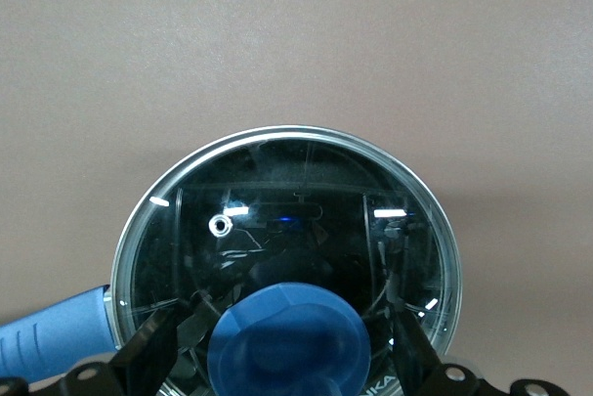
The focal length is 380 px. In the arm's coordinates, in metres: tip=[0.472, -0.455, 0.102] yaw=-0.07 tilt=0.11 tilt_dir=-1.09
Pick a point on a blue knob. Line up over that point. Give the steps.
Blue knob: pixel (286, 347)
Spot straight below the gripper: (286, 319)
Error right in the picture ≈ 0.001 m
Error up in the picture ≈ 0.003 m
Picture right, in the arm's axes = (cos(yaw), sin(yaw)) = (cos(-0.07), sin(-0.07)) = (0.998, -0.070)
Picture up, in the arm's axes = (-sin(yaw), cos(yaw)) = (0.070, 0.998)
Move = error right × picture right + error up × picture up = 0.001 × (0.998, -0.070) + 0.003 × (0.070, 0.998) = (0.001, 0.003) m
Target = tip + move = (0.472, -0.455) + (0.001, 0.003) = (0.473, -0.452) m
Length of the move = √(0.001² + 0.003²) = 0.003 m
Lined up before moving (within 0.02 m)? 0.003 < 0.02, so yes
